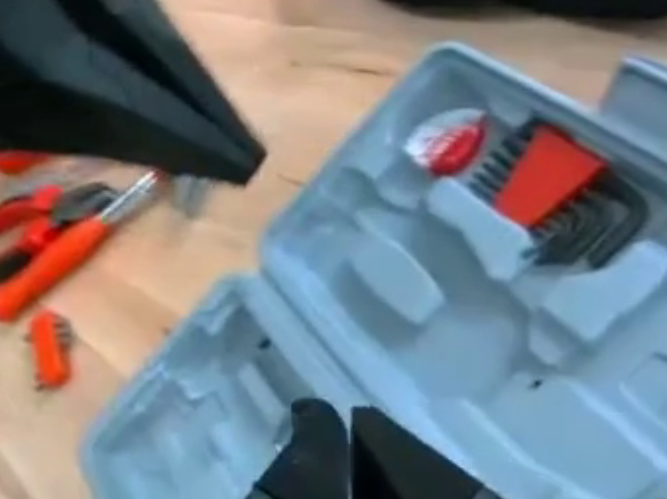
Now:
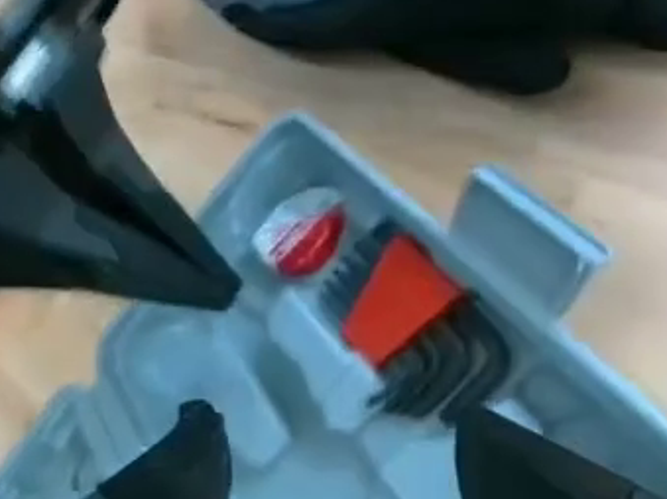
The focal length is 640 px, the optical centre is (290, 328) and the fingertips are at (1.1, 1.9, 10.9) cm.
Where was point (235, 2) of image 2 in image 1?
out of view
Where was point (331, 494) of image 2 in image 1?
[485, 336]
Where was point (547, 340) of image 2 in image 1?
out of view
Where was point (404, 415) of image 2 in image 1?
[555, 263]
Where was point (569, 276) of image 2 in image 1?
out of view
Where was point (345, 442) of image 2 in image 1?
[499, 291]
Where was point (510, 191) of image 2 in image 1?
[655, 70]
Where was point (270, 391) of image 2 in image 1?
[424, 264]
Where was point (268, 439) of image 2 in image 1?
[425, 300]
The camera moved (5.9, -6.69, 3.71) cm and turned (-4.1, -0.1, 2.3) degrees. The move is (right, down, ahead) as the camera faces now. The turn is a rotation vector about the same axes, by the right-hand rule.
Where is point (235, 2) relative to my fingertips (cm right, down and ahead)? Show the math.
Match in image 1: out of view, so can't triangulate
Estimated depth ≈ 26.9 cm
Right of the camera = (x - centre x) * depth / focal length = (235 - 290) * 26.9 / 640 = -2.3 cm
Down from the camera = (y - centre y) * depth / focal length = (2 - 328) * 26.9 / 640 = -13.7 cm
From the fingertips = (right, down, depth) - fingertips = (-2.3, -13.7, 26.9) - (1.1, 1.9, 10.9) = (-3.4, -15.6, 16.0) cm
Between the fingers? no
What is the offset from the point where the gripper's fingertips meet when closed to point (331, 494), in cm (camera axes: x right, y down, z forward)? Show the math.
Match in image 1: (485, 336)
Lens distortion: small
With the camera's turn undone = (485, 336) rotated by (4.1, 0.1, -2.3) degrees = (486, 282)
Parallax in y = 282 - 494 = -212 px
Pixels from centre = 282 - 328 = -46 px
Depth = (focal length * move down - pixels from centre * move ahead) / parallax = (640 * (-6.69) - (-46) * 3.71) / (-212) = (-4281.6 - (-170.66)) / (-212) = -4110.94 / (-212) = 19.4 cm
Right of the camera = (x - centre x) * depth / focal length = (331 - 290) * 19.4 / 640 = 1.2 cm
Down from the camera = (y - centre y) * depth / focal length = (494 - 328) * 19.4 / 640 = 5.0 cm
From the fingertips = (right, down, depth) - fingertips = (1.2, 5.0, 19.4) - (1.1, 1.9, 10.9) = (0.1, 3.1, 8.5) cm
Between the fingers? no
